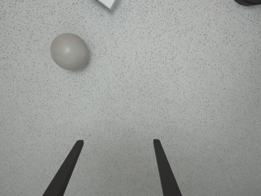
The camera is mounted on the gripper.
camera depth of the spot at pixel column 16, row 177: 45 cm
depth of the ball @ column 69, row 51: 26 cm
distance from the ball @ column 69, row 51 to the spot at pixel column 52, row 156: 30 cm
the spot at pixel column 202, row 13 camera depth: 29 cm
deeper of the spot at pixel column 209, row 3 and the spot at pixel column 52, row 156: the spot at pixel column 52, row 156
